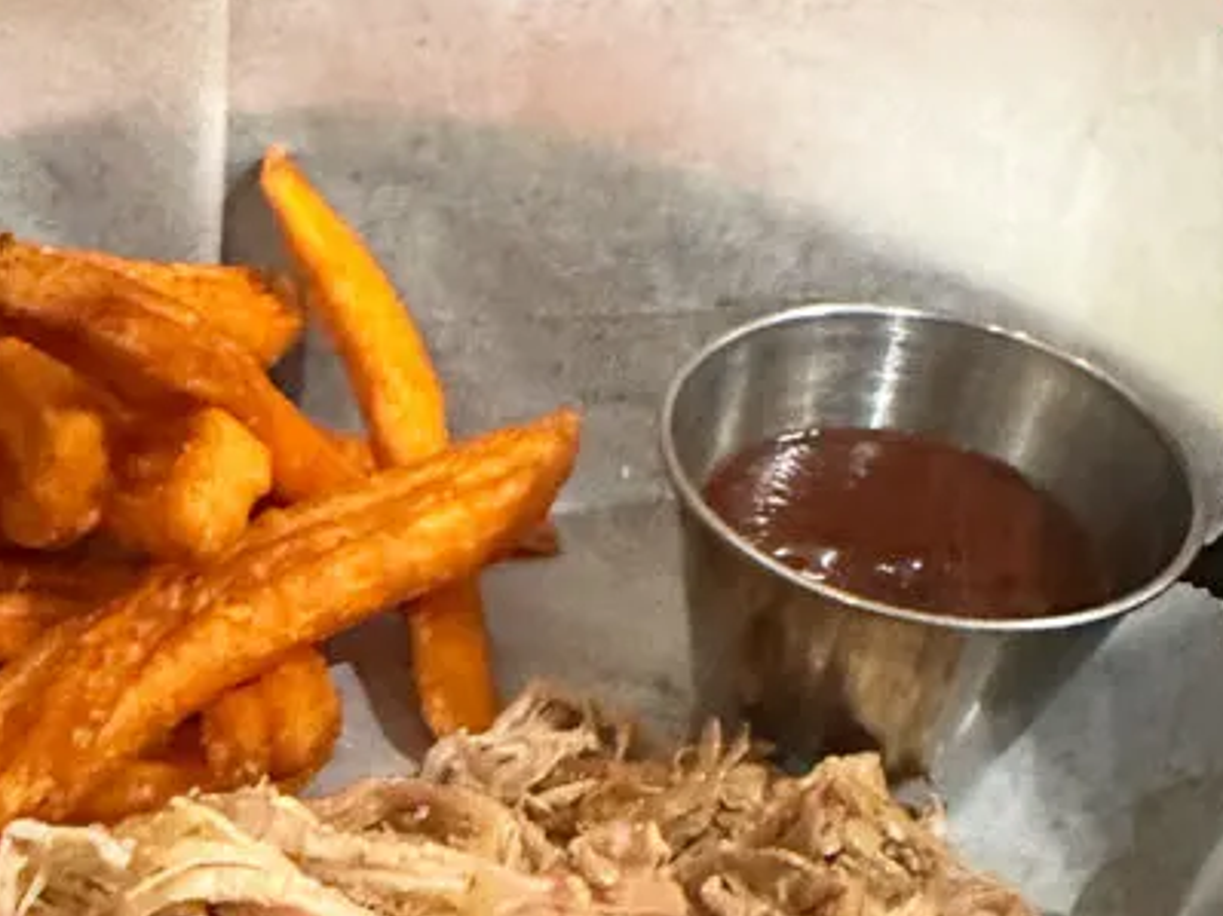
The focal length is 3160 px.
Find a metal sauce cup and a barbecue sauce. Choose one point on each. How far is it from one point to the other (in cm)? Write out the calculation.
Metal sauce cup: pixel (881, 644), depth: about 38.3 cm
Barbecue sauce: pixel (911, 522), depth: about 39.9 cm
Gap in the image plane: about 1.8 cm
Depth gap = 39.9 - 38.3 = 1.6 cm
Total distance = sqrt(gap in the image plane^2 + depth gap^2) = sqrt(1.8^2 + 1.6^2) = 2.4 cm
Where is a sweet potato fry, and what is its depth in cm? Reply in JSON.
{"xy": [206, 641], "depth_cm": 38.2}
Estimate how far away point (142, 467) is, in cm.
39.6
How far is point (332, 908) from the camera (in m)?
0.332
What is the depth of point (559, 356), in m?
0.434
